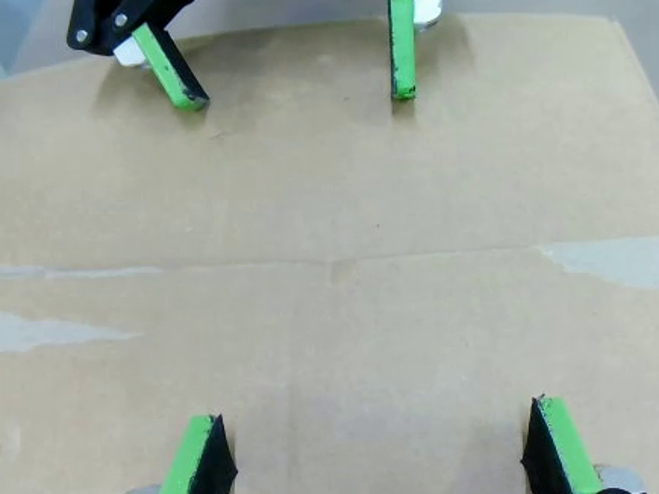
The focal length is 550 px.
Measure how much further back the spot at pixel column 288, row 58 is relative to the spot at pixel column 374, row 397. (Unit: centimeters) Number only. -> 7.4
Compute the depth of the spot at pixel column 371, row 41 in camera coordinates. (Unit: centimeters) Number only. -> 23.0
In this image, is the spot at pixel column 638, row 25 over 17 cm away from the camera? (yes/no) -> Yes
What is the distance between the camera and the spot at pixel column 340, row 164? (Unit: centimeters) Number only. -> 19.7
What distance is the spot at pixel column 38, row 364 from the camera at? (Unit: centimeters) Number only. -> 17.0
